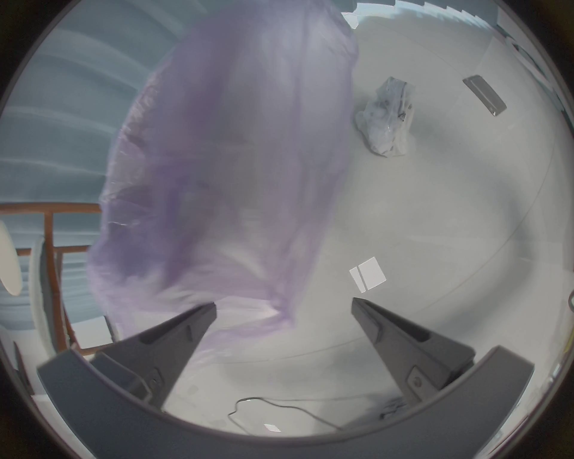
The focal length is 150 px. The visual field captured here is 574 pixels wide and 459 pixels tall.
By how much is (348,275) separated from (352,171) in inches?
7.04

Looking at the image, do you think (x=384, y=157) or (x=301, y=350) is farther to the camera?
(x=301, y=350)

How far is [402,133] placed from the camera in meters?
0.170

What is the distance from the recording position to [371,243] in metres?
0.235

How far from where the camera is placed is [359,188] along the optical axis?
24.2cm

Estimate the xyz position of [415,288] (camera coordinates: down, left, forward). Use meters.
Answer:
(0.099, -0.217, 0.204)

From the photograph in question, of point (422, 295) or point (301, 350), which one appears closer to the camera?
point (422, 295)

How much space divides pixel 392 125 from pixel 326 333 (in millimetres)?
368

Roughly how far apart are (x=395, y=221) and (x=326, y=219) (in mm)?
117

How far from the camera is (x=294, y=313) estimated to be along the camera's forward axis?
0.932ft

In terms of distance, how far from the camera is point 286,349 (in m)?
0.291

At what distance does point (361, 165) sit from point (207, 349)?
64.9 cm

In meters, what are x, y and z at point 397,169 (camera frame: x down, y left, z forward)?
(-0.101, -0.187, 0.216)

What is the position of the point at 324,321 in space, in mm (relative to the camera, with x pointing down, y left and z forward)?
(173, -72, 262)

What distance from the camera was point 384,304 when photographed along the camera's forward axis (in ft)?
0.733

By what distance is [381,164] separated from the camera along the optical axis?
0.226m

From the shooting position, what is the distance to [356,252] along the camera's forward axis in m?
0.244

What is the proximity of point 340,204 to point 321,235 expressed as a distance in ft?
0.204

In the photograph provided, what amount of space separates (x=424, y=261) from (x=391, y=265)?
2.37 inches

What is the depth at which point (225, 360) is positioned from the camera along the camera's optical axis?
1.201ft
